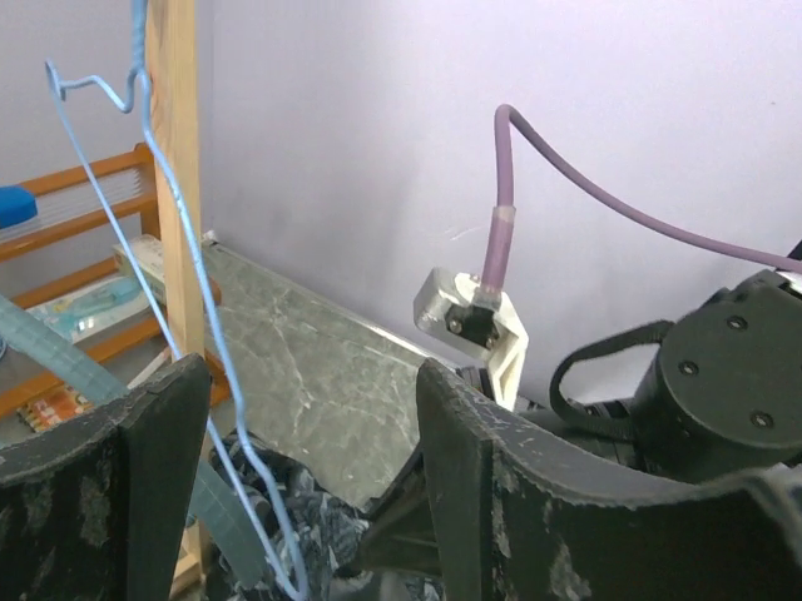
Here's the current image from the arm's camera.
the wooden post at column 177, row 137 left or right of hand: left
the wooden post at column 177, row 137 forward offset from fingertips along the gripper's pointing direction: 13 centimetres
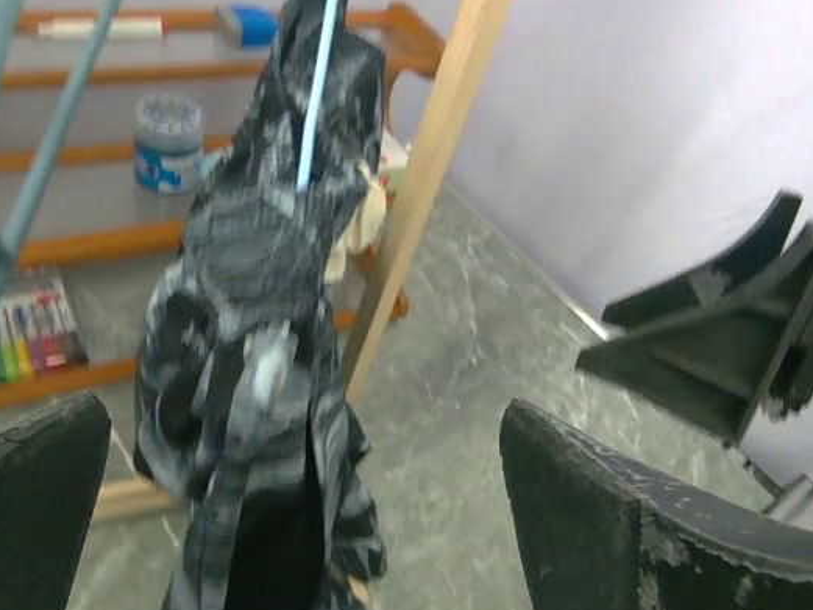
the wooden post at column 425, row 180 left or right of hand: right
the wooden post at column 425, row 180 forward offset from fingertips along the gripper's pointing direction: 24 centimetres
